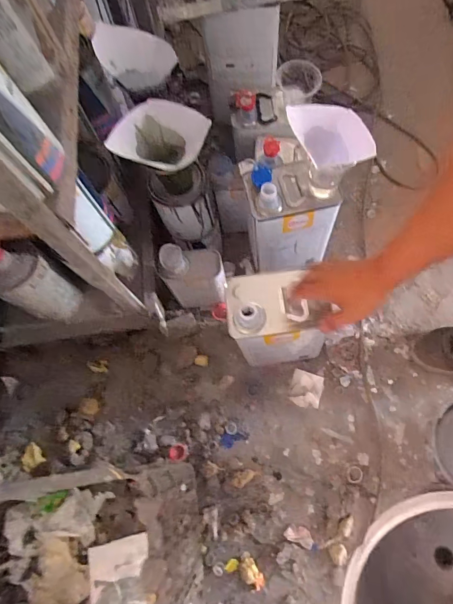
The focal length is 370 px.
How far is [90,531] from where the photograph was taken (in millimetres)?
693

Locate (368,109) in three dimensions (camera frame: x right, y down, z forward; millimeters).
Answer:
(422, -563, 1028)

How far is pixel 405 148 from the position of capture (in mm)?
998

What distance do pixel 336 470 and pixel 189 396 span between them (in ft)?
1.097

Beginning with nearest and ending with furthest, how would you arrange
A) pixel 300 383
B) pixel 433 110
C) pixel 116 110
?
pixel 116 110, pixel 300 383, pixel 433 110

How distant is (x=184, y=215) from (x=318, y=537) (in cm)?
64.8

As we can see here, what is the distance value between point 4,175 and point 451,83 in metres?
1.714

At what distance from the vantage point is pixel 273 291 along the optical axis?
0.604 meters

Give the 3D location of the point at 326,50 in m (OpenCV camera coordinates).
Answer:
(0.322, -0.791, 1.127)

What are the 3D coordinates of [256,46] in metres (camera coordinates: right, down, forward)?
(0.073, -0.549, 0.791)

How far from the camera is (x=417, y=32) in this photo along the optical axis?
1.298 m

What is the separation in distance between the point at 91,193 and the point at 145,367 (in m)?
0.389

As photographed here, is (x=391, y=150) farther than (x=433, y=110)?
No

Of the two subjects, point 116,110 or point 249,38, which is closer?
point 116,110

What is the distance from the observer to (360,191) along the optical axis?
91.4 cm

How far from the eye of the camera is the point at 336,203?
62.9 cm

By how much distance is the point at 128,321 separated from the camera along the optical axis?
784mm

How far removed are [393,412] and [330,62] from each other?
1093 mm

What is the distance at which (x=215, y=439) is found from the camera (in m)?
0.757

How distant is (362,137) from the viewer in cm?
56.0

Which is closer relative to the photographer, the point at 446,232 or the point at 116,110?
the point at 446,232

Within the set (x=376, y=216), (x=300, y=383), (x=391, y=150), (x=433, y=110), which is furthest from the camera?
(x=433, y=110)

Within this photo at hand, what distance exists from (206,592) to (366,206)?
2.935 feet
